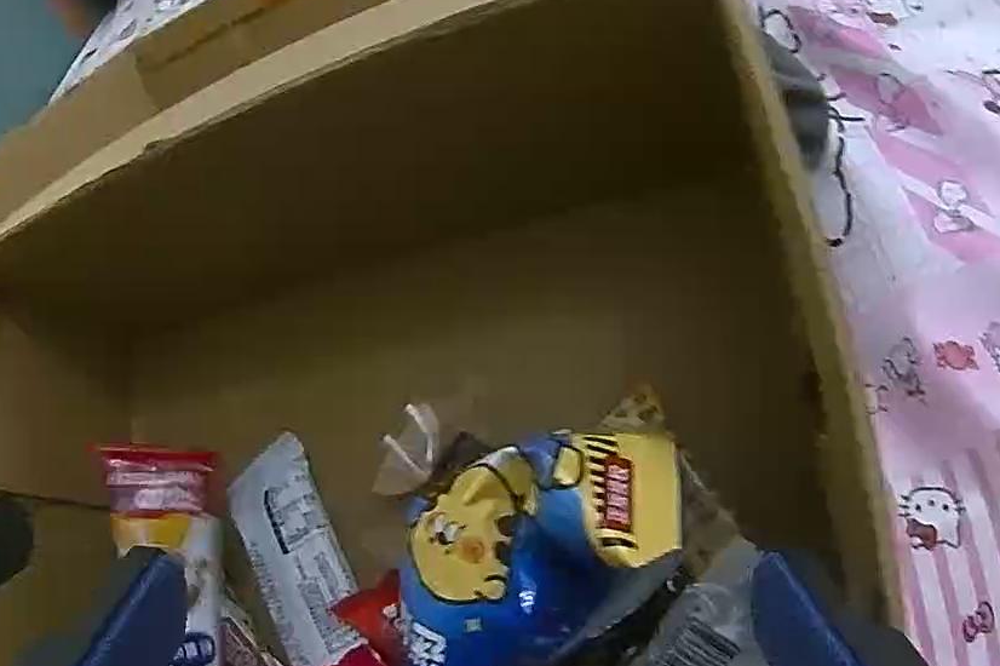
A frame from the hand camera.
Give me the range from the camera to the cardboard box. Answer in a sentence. The distance between the camera and the cardboard box comes out to 222mm.
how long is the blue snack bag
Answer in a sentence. The actual length of the blue snack bag is close to 81mm.
